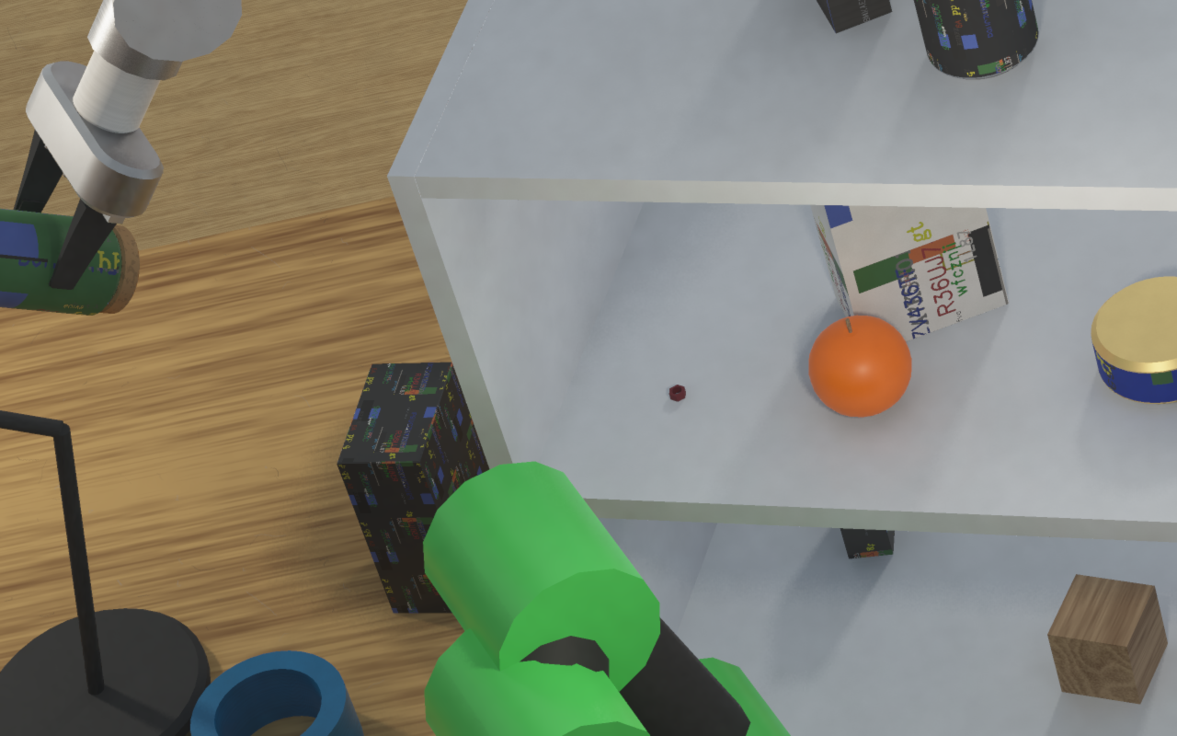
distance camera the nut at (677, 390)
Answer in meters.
3.09
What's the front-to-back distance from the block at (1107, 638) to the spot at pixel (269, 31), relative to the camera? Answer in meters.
2.14
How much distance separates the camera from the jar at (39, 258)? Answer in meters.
3.41
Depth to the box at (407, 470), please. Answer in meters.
3.31
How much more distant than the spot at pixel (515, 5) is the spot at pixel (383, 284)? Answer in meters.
0.71
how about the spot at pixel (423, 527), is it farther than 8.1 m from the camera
no
